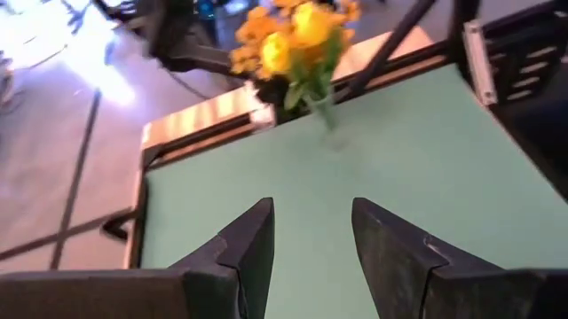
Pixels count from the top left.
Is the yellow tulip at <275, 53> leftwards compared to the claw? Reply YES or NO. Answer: YES
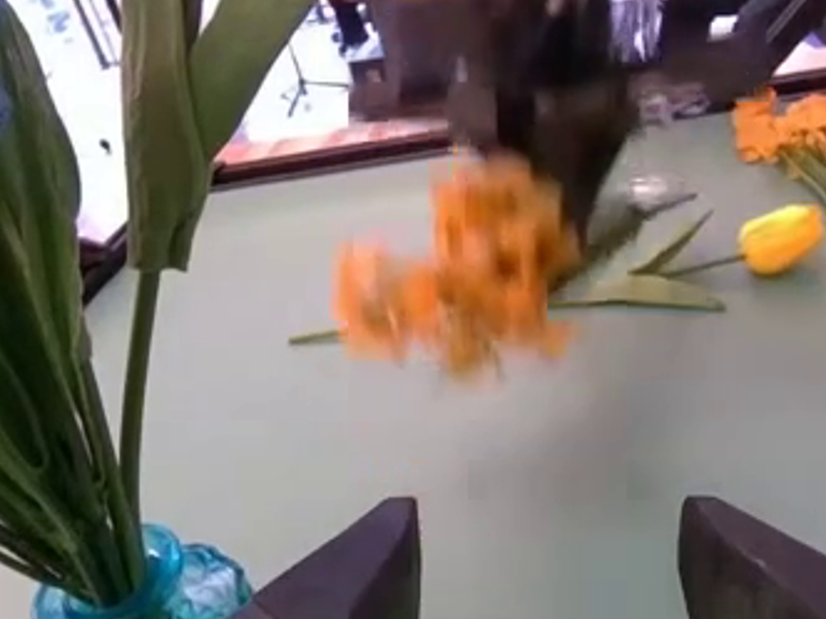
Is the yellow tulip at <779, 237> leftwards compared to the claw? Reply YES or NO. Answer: NO
